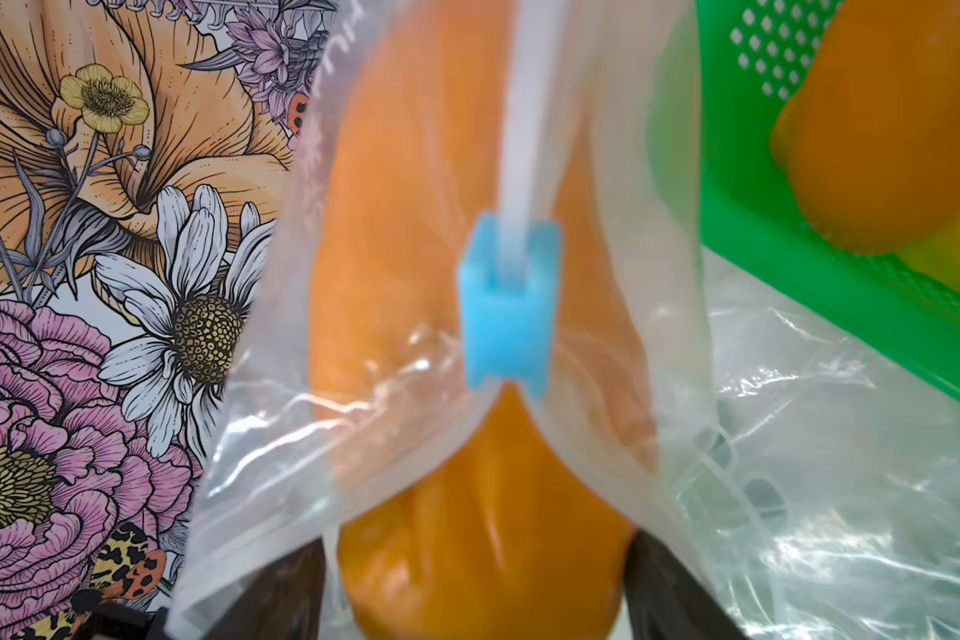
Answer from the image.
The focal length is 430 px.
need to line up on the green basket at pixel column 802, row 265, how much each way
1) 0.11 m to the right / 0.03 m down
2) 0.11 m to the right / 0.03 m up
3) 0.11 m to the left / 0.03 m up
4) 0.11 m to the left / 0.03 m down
2
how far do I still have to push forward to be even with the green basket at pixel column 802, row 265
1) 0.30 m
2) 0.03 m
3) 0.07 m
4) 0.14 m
3
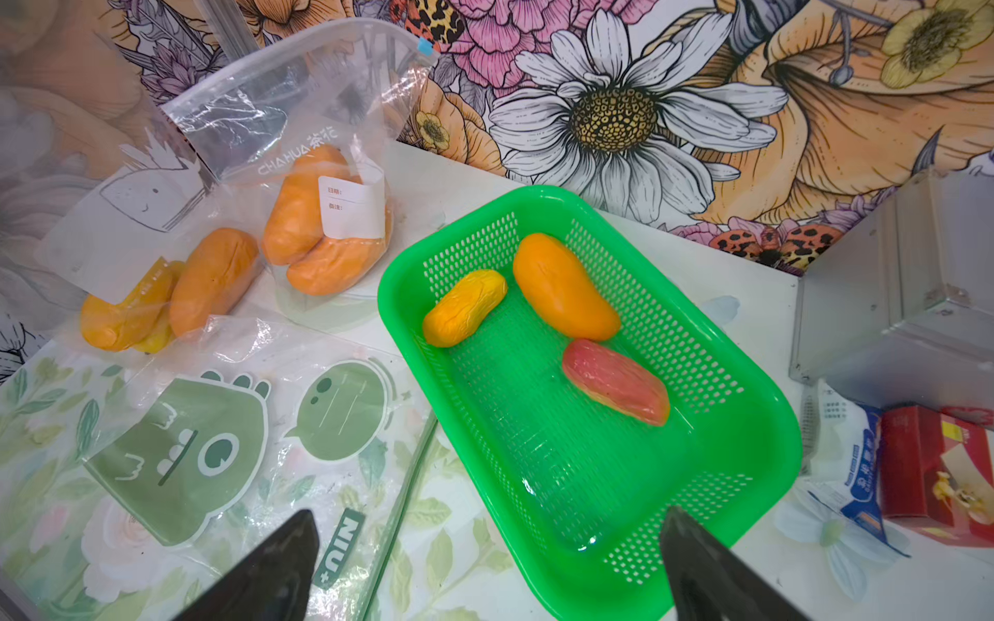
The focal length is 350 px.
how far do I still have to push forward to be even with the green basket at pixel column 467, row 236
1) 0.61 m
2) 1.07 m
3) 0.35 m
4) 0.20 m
3
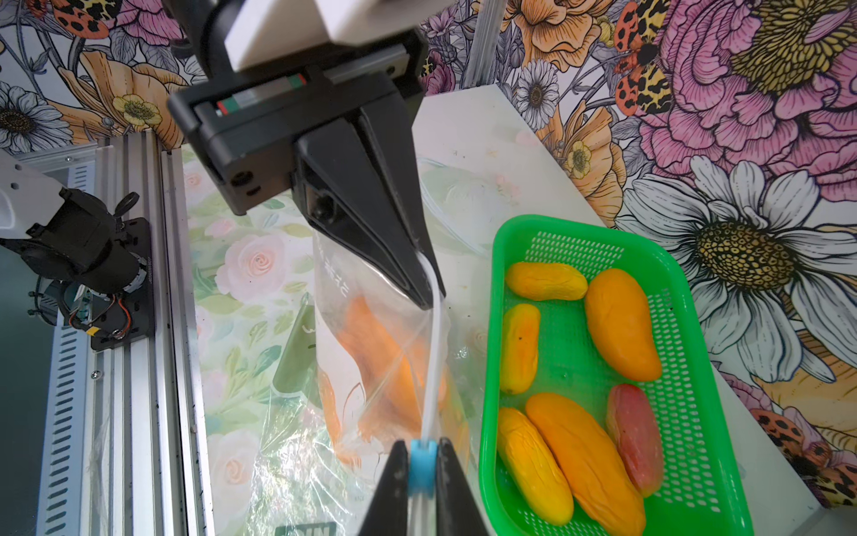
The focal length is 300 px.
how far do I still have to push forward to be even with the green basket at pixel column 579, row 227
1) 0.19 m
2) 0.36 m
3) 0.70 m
2
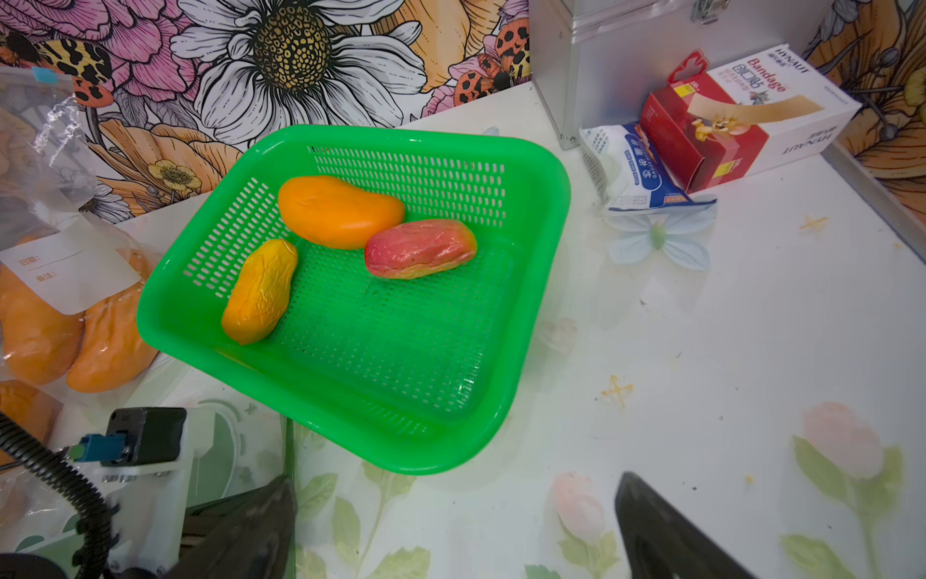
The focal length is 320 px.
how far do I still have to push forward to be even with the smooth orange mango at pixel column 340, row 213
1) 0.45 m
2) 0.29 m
2
